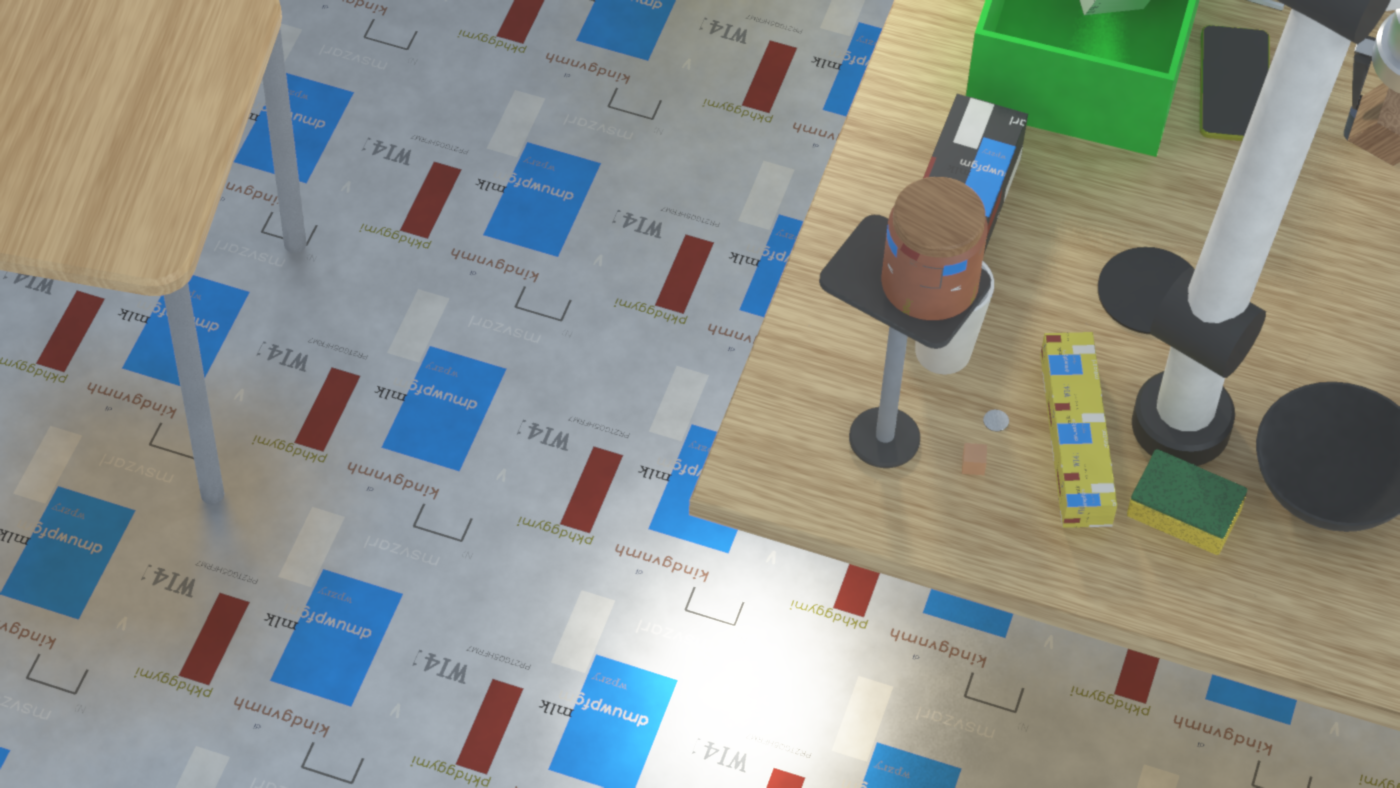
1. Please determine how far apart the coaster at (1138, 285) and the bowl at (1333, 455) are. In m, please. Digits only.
0.26
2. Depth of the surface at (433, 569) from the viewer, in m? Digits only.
3.87
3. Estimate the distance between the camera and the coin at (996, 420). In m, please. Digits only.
3.13
